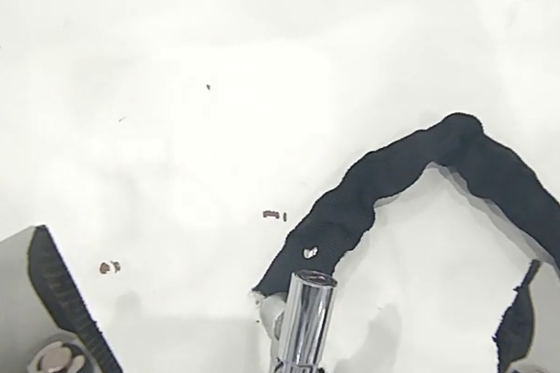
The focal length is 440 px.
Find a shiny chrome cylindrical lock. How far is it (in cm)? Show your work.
Position in the image: (310, 291)
Opposite edges: (278, 330), (324, 339)
Apparent size = √((324 − 278)² + (339 − 330)²) = 47 px
Real size ≈ 1.8 cm
Depth = focal length × real size / apparent size = 440 × 1.8 / 47 = 16.9 cm
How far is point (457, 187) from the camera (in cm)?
23.3
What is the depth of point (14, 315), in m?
0.08
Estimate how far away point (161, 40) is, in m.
0.23
